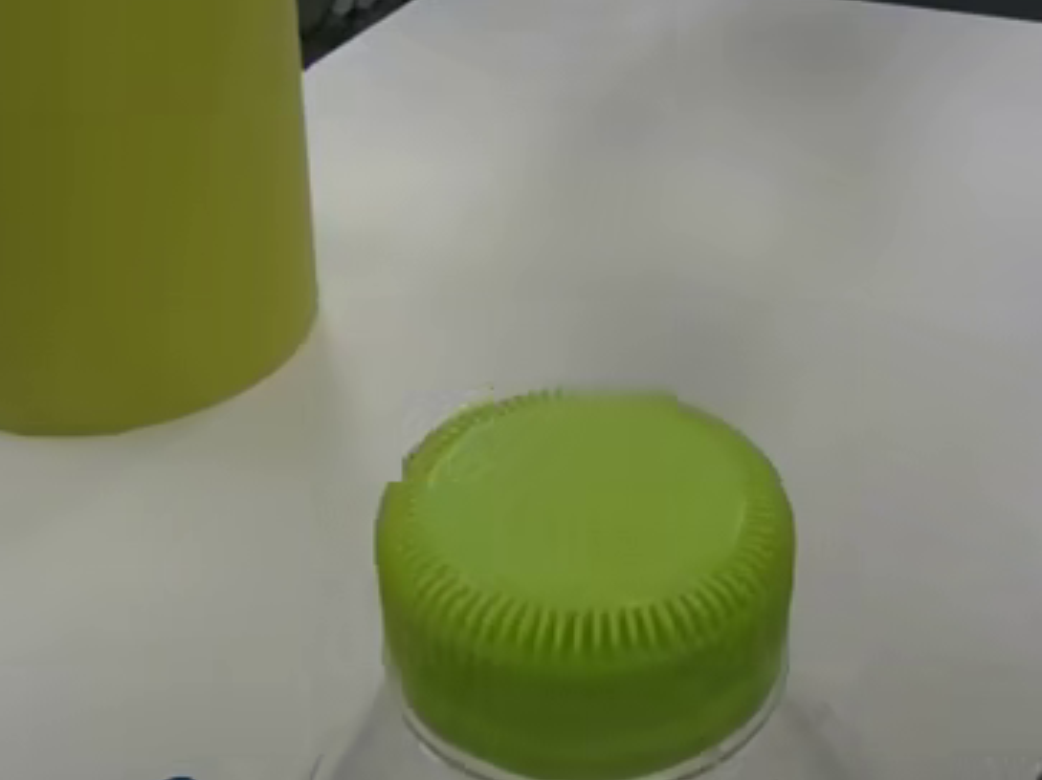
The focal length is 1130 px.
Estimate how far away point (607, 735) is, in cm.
7.7
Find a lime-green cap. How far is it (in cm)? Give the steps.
Location: (538, 586)
Edges: (383, 590), (790, 590)
Size in the image = 790 - 383 = 407 px
Real size ≈ 2.9 cm
Distance from the camera = focal length × real size / size in the image = 1130 × 2.9 / 407 = 8.1 cm
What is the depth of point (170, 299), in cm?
39.4
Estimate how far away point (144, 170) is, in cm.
36.0
